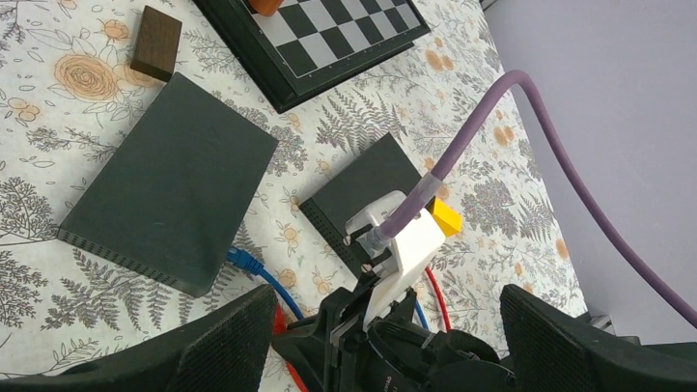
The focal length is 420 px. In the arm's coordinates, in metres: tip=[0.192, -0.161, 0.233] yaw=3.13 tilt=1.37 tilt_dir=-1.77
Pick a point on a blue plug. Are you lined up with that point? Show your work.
Blue plug: pixel (241, 258)
Spot straight below the gripper: (189, 355)
Offset right in the picture ≈ 0.019 m
Offset up in the picture ≈ 0.076 m
Picture right, in the arm's axes = (cos(yaw), sin(yaw)) = (cos(3.13), sin(3.13)) = (-1.000, 0.012)
Picture up, in the arm's axes = (-sin(yaw), cos(yaw)) = (-0.012, -1.000)
Move = offset right × picture right + offset up × picture up = 0.019 × (-1.000, 0.012) + 0.076 × (-0.012, -1.000) = (-0.020, -0.076) m
Goal = tip + move = (0.192, -0.161) + (-0.020, -0.076) = (0.172, -0.237) m
Length of the move = √((-0.020)² + (-0.076)²) = 0.079 m
Lined up (within 0.02 m)? 0.079 ≥ 0.02, so no
